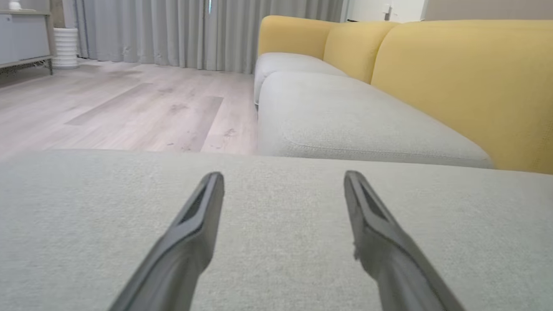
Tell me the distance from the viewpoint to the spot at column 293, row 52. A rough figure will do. roughly 275 cm
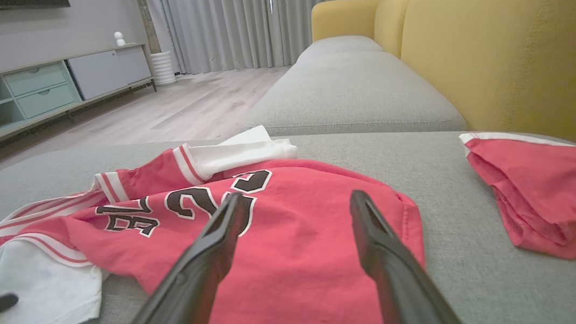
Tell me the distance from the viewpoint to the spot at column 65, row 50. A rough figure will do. roughly 230 cm
